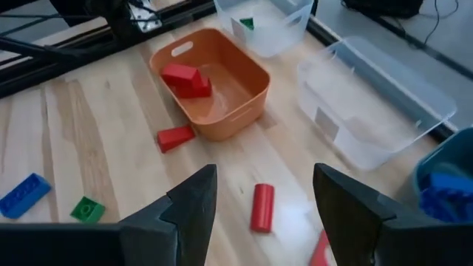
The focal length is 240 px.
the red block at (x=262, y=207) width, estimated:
2.9 centimetres.
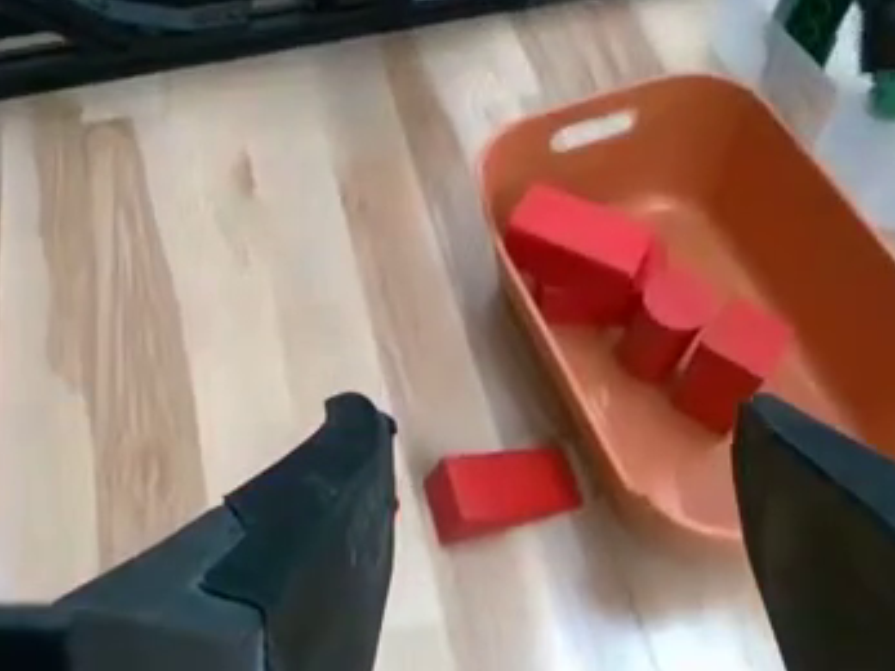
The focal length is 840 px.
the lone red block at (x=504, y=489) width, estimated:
3.2 centimetres.
